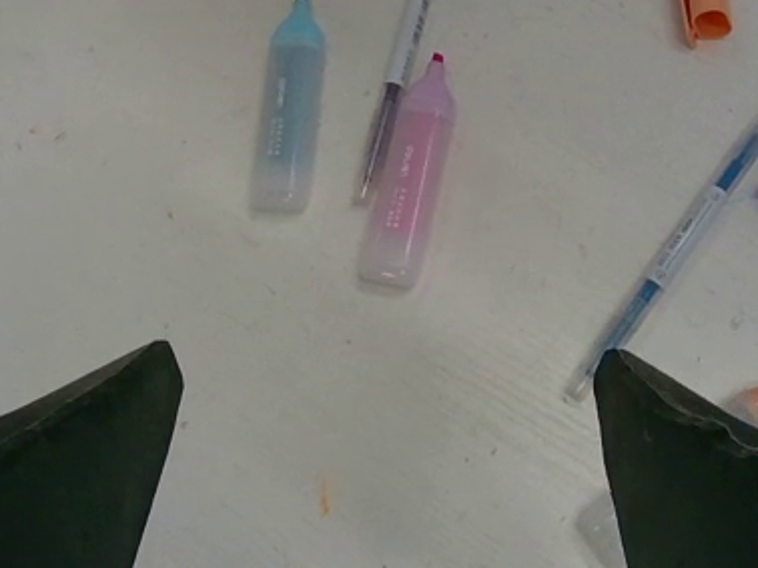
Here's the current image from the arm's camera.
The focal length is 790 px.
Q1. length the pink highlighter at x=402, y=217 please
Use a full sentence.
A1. Taking its longest dimension, the pink highlighter at x=402, y=217 measures about 0.103m.

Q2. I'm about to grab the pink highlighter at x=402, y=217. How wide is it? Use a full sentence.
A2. The pink highlighter at x=402, y=217 is approximately 0.023m in width.

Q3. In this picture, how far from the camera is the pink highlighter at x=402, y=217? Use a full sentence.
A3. The range from the camera to the pink highlighter at x=402, y=217 is 0.316m.

